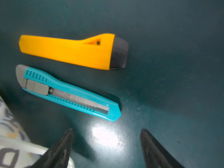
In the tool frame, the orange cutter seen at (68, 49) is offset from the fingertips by 4.5 cm left, 6.8 cm up and 6.3 cm forward.
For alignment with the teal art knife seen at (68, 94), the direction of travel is left.
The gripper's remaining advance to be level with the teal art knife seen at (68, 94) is 4.9 cm.
